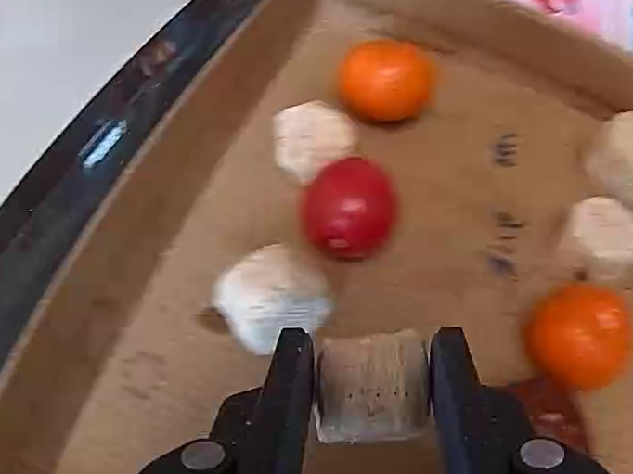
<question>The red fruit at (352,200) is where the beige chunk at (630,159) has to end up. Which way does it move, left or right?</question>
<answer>left</answer>
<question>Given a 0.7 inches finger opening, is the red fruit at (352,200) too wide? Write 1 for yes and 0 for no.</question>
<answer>1</answer>
